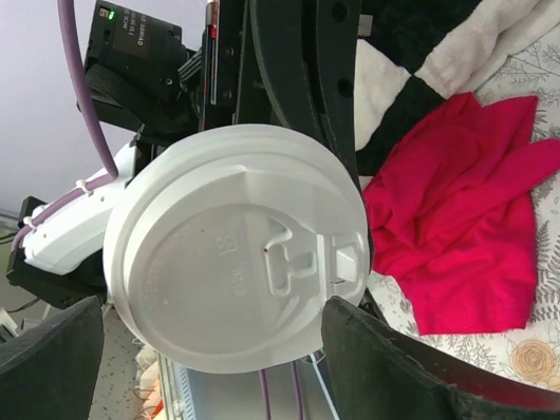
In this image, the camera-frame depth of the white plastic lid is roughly 131 millimetres.
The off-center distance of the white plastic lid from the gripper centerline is 7 millimetres to the right.
